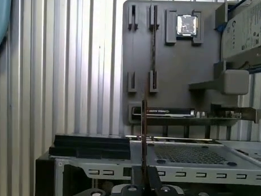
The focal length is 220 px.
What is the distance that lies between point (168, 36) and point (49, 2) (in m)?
0.212

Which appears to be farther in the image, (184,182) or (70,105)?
(70,105)

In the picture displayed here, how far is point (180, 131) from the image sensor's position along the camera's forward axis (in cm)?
40.0

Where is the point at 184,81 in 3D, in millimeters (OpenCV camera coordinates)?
(94, -29, 391)

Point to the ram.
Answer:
[143,137]

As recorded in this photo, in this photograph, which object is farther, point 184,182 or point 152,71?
point 152,71

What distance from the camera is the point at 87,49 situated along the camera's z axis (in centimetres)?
39.3

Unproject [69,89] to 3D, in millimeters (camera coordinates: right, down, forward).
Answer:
(-107, -14, 392)

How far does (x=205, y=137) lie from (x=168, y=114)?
0.411ft

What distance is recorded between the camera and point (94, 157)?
0.237 meters

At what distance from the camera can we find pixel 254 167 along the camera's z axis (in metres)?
0.238

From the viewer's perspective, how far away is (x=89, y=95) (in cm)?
39.5

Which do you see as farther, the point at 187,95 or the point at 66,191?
the point at 187,95

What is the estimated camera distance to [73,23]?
392 millimetres

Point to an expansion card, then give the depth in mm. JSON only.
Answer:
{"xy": [172, 113], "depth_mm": 319}

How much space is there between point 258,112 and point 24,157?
0.379m

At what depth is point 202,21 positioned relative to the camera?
1.256 ft

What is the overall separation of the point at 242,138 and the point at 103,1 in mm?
348

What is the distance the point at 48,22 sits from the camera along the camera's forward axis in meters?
0.391
